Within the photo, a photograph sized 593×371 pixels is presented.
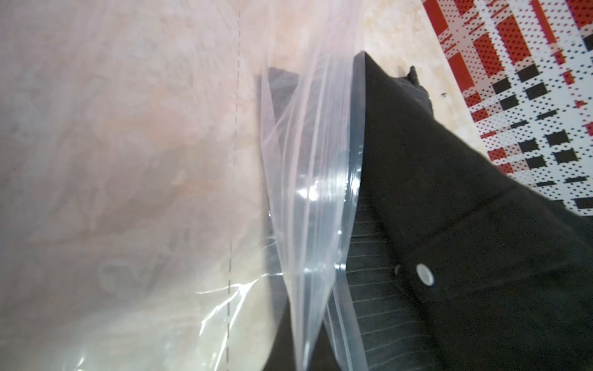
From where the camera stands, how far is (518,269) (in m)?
0.094

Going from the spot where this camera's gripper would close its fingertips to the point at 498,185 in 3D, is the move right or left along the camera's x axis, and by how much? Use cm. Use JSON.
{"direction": "right", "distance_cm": 9.4}

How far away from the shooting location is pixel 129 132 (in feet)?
0.482

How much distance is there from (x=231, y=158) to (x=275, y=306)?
11.8 cm

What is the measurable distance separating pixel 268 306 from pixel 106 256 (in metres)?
0.113

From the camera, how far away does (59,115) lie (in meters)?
0.133

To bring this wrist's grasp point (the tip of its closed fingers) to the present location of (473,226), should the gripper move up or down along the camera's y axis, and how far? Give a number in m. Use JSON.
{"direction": "up", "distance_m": 0.030}

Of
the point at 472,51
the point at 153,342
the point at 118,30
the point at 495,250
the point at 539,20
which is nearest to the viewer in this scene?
the point at 495,250

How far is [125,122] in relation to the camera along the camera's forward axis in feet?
0.481

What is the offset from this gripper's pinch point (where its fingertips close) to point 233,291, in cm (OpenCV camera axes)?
(-4.9, 2.5, 6.0)

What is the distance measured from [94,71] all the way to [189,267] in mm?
144

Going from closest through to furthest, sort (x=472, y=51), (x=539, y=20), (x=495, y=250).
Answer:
(x=495, y=250) → (x=539, y=20) → (x=472, y=51)

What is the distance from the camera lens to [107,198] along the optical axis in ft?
0.443

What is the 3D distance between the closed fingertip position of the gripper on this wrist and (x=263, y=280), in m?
0.079

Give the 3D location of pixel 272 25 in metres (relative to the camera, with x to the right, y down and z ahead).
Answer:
(-0.026, -0.153, 0.215)

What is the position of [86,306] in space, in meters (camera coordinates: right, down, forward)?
(-0.125, 0.068, 0.122)

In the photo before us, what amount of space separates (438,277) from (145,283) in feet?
0.629

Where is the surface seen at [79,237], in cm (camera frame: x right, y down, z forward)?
(-13.4, 3.1, 12.6)

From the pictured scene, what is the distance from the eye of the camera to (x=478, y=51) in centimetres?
38.0

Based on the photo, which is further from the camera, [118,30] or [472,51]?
[472,51]

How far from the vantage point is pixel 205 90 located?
0.174 metres

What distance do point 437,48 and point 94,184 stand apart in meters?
0.472

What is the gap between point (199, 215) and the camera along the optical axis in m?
0.156

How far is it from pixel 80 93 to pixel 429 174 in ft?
0.762

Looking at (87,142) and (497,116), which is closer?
(87,142)

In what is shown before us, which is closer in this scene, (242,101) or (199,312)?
(199,312)

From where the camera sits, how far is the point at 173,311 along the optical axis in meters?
0.139
